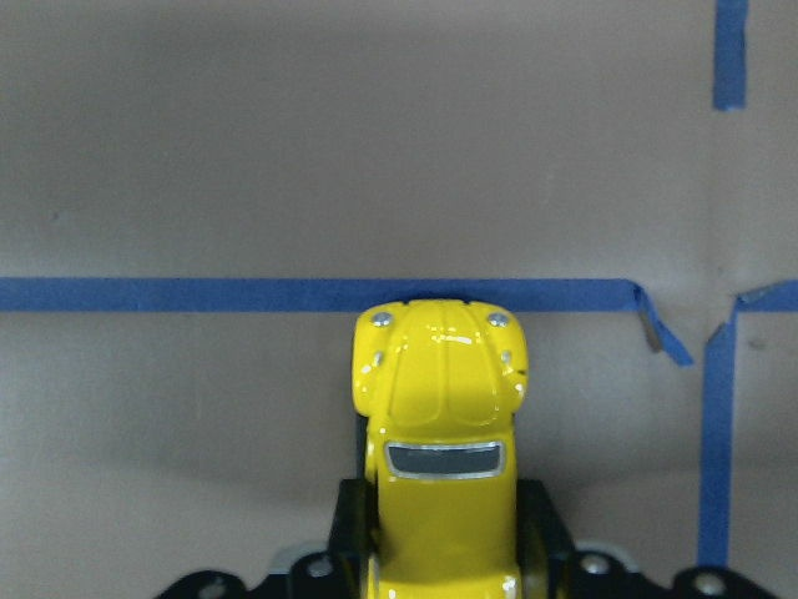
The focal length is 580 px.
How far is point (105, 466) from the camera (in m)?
0.176
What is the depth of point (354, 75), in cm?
17.2
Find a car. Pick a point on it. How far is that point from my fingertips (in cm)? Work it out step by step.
Where the fingertips would meet: at (446, 509), depth ≈ 16.0 cm
Car: at (437, 413), depth ≈ 14.1 cm
Forward = object depth - fingertip depth = 14.1 - 16.0 = -1.9 cm
Right of the fingertips ≈ -0.4 cm
Down from the fingertips ≈ -3.0 cm
Straight-line distance = sqrt(forward^2 + right^2 + down^2) = sqrt((-1.9)^2 + (-0.4)^2 + (-3.0)^2) = 3.6 cm
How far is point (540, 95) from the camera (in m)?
0.174
